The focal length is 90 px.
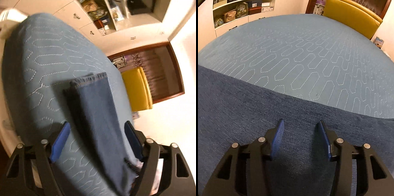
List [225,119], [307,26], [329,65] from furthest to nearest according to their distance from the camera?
1. [307,26]
2. [329,65]
3. [225,119]

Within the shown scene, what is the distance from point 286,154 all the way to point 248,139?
0.053 meters

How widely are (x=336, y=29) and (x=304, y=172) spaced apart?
762mm

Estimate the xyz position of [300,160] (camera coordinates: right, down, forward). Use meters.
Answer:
(0.005, 0.078, 0.099)

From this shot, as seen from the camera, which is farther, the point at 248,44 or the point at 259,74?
the point at 248,44

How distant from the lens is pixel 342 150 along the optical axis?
5.7 centimetres

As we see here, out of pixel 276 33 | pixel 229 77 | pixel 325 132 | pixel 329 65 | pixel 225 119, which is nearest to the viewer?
pixel 325 132

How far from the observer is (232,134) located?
10.0cm

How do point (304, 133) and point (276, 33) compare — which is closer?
point (304, 133)

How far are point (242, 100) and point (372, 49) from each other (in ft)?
2.923

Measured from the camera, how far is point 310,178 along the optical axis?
8.6 centimetres

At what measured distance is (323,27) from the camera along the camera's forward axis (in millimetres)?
432

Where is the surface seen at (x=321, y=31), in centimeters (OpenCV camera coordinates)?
(12.1, -33.3, 36.7)

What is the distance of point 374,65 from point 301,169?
0.493 meters

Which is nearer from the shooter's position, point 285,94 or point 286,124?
point 286,124

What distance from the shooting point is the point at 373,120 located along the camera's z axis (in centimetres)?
13.1

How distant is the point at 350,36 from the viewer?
47.8 cm

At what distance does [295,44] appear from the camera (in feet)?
0.796

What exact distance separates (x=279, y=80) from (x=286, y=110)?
6.1cm

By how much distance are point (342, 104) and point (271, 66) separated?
0.518 ft

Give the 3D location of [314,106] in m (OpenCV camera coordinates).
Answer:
(0.028, 0.013, 0.139)

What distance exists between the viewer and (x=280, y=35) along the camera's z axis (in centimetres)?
26.7

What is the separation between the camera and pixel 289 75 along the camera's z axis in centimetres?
17.4
